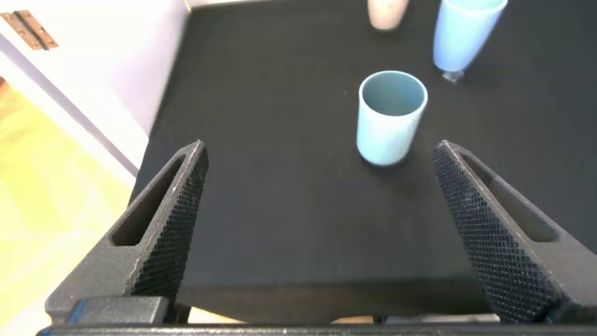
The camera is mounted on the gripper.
Longest visible extent of the teal-green cup at [390, 118]?
Answer: 0.114 meters.
Looking at the picture, what's the actual width of the teal-green cup at [390, 118]?
Answer: 0.065 meters.
Which is the closer of the two, the light blue cup at [464, 35] or the teal-green cup at [390, 118]?
Answer: The teal-green cup.
